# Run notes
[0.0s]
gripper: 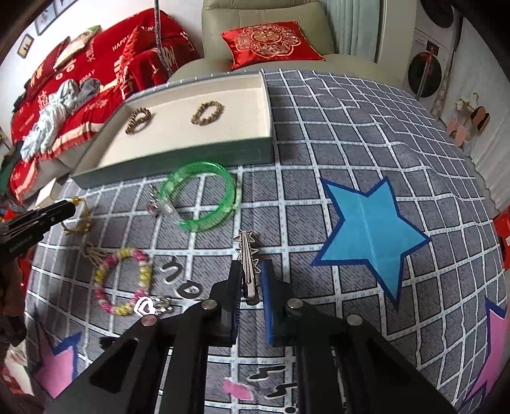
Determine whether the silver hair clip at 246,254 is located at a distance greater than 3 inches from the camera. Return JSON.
{"answer": true}

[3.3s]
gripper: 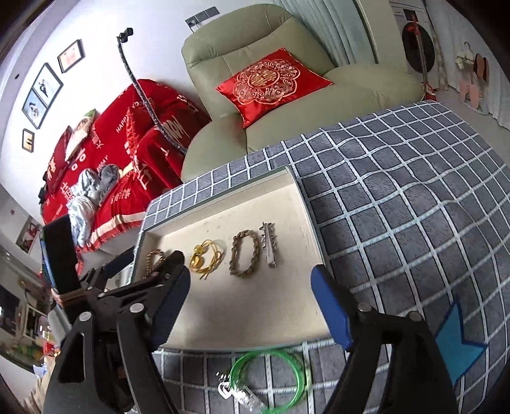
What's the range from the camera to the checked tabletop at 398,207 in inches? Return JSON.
{"answer_in": 7.0}

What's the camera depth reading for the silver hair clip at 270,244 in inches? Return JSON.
{"answer_in": 8.9}

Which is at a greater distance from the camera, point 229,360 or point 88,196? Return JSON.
{"answer": "point 88,196"}

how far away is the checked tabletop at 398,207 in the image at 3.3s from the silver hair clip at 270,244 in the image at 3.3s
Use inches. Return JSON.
{"answer_in": 6.3}

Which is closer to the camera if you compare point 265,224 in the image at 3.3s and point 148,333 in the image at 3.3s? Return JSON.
{"answer": "point 148,333 in the image at 3.3s"}

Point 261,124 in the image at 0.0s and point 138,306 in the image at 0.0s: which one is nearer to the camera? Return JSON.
{"answer": "point 138,306 in the image at 0.0s"}

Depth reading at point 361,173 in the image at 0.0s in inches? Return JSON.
{"answer_in": 7.2}

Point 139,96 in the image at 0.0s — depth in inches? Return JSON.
{"answer_in": 11.5}

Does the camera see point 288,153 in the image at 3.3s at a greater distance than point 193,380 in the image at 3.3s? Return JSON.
{"answer": true}

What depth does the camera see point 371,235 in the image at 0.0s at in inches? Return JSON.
{"answer_in": 5.8}

